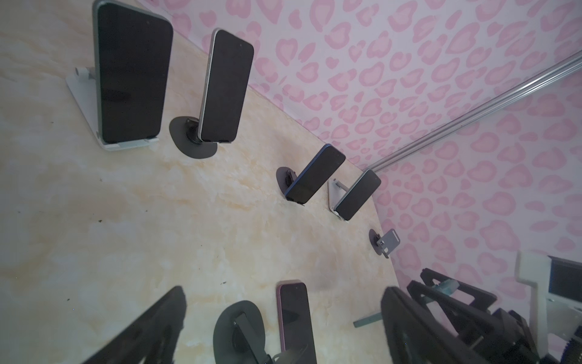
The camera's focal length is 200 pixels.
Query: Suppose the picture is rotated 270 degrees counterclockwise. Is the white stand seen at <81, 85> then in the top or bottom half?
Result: top
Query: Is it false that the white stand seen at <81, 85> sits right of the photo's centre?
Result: yes
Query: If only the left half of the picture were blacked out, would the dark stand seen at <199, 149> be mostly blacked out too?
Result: yes
